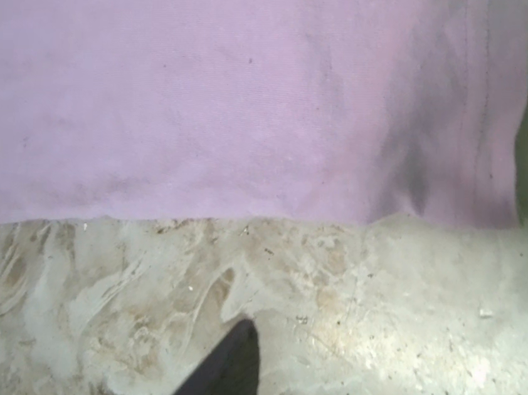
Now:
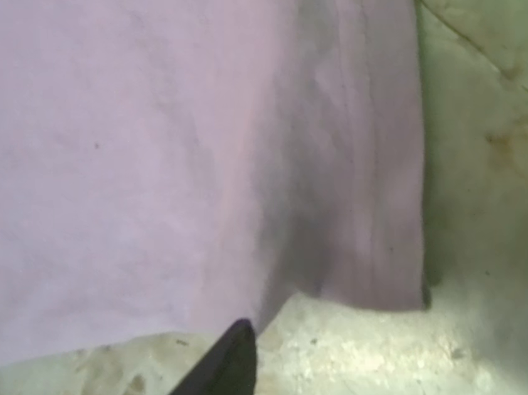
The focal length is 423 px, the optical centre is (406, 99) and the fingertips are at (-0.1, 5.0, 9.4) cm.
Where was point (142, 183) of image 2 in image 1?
[280, 95]
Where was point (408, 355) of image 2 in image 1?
[444, 304]
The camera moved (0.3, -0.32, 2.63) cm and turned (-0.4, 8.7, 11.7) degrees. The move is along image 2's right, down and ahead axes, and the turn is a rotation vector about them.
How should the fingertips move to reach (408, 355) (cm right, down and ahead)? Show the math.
Same point in image 1: (444, 304)
Lens distortion: small
Without the rotation = (444, 304) rotated by (0.4, -8.7, -11.7) degrees = (420, 293)
Shift in y = 293 - 355 = -62 px
Pixels from centre = 293 - 99 = 194 px
Depth = (focal length * move down - pixels from centre * move ahead) / shift = (423 * (-0.32) - 194 * 2.63) / (-62) = (-135.36 - 510.22) / (-62) = -645.58 / (-62) = 10.4 cm
Right of the camera ≈ 0.0 cm
Down from the camera ≈ 5.9 cm
From the fingertips = (right, down, depth) - fingertips = (0.0, 5.9, 10.4) - (-0.1, 5.0, 9.4) = (0.1, 0.9, 1.0) cm
Between the fingers? maybe
